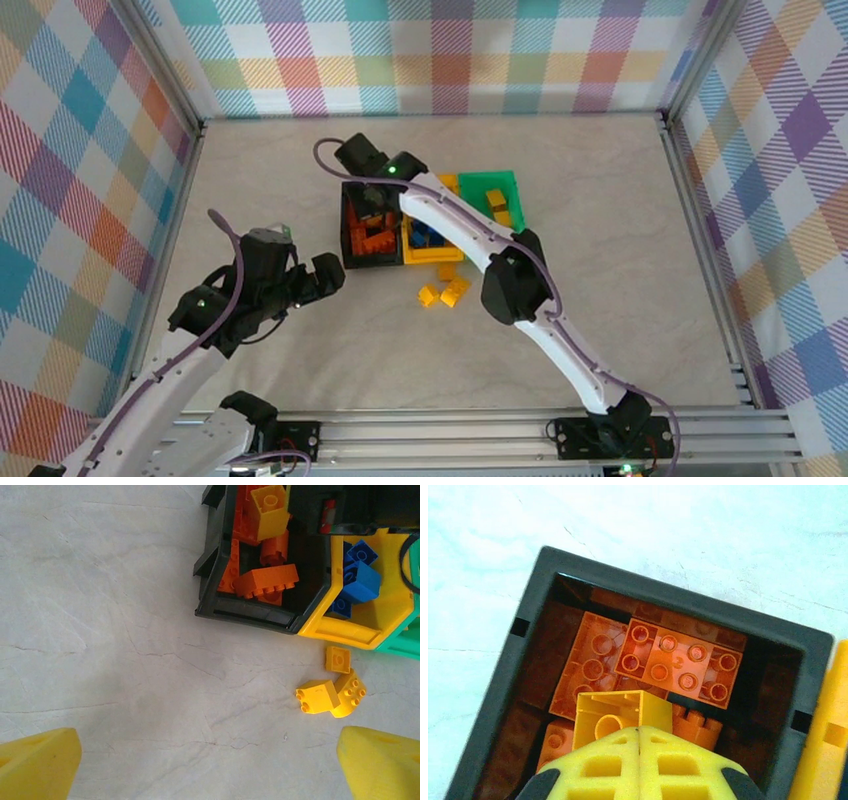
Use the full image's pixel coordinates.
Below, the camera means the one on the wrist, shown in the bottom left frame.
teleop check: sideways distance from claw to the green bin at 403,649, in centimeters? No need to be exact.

26 to the right

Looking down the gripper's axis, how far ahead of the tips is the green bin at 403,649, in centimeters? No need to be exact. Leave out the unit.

23

